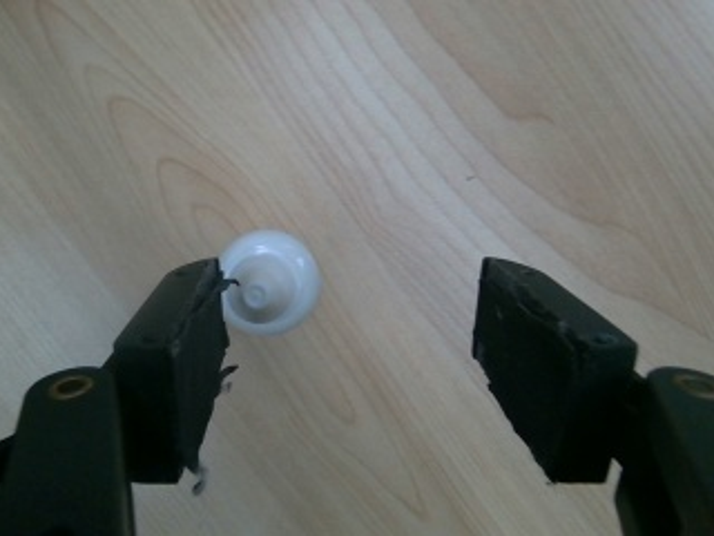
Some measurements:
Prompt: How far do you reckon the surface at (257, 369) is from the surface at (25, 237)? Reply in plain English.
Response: Estimated: 10.2 centimeters.

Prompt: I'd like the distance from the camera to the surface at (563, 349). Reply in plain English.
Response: Looks like 7.4 centimeters.

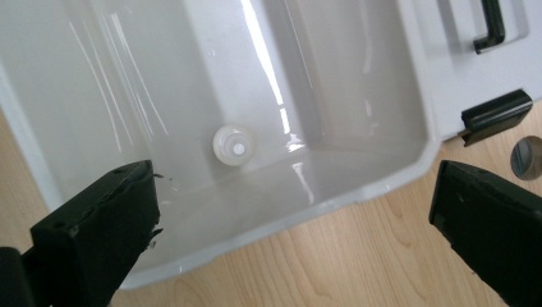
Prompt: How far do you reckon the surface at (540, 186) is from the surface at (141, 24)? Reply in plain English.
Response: Estimated: 43.3 centimeters.

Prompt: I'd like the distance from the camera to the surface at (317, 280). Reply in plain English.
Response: Looks like 27.1 centimeters.

